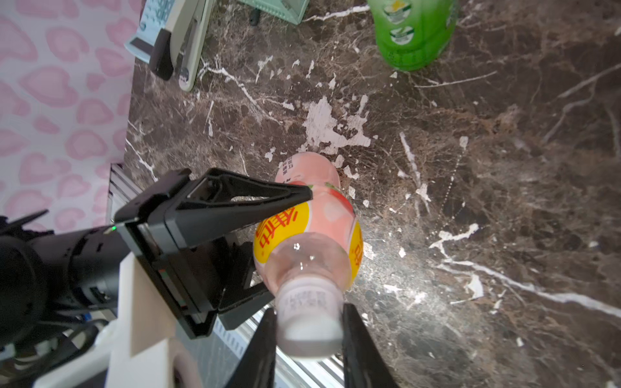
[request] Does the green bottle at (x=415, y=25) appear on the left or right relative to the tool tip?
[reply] right
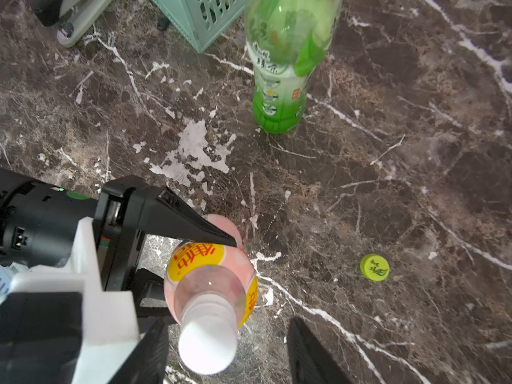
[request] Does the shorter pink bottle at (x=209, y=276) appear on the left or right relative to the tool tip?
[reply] left
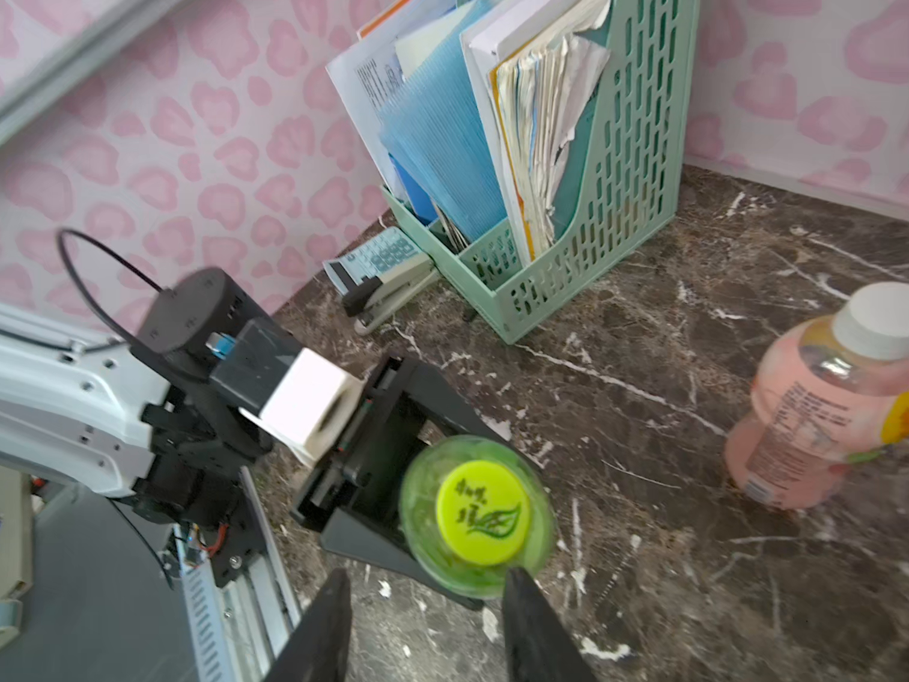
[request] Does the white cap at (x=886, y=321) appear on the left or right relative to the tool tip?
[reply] right
